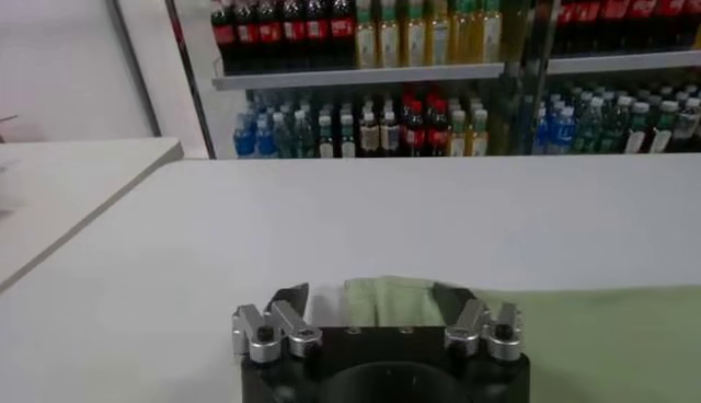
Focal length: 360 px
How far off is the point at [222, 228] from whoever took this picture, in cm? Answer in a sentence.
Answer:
The z-distance from the camera to the point at [222, 228] is 29.8 cm.
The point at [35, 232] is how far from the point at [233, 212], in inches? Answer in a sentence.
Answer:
Taking depth into account, the point at [233, 212] and the point at [35, 232] are 6.7 in apart.
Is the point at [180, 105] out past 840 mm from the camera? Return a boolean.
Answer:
true
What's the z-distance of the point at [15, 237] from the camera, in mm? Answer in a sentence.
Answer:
The point at [15, 237] has a depth from the camera of 305 mm.
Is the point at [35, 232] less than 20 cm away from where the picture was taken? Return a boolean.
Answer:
false
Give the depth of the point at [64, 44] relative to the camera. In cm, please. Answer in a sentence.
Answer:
The estimated depth of the point at [64, 44] from the camera is 179.2 cm.
